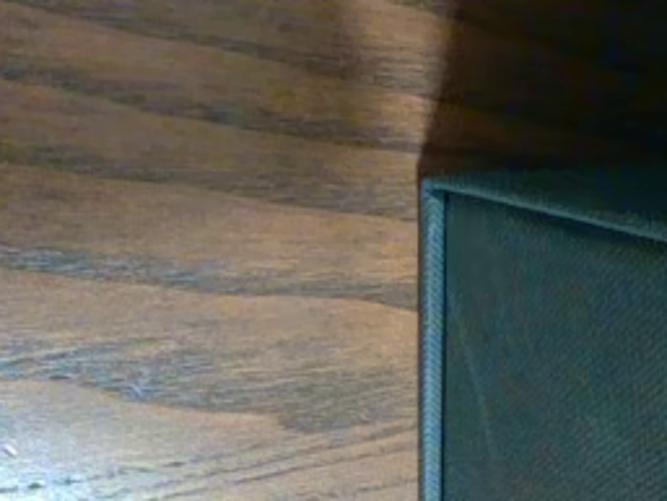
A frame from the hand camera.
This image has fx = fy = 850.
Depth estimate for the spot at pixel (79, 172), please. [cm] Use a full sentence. The spot at pixel (79, 172) appears at a camera distance of 11.9 centimetres.
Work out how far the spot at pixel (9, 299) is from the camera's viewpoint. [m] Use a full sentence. The spot at pixel (9, 299) appears at a camera distance of 0.119 metres.
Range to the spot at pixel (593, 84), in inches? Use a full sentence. Measured from the camera, the spot at pixel (593, 84) is 5.9 inches away.
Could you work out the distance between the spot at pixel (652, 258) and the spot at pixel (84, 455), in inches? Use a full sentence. A string stretched from the spot at pixel (652, 258) to the spot at pixel (84, 455) would measure 3.3 inches.
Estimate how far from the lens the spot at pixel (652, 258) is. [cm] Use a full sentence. From where the picture was taken, the spot at pixel (652, 258) is about 9.4 centimetres away.
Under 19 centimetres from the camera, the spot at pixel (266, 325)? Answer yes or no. Yes.
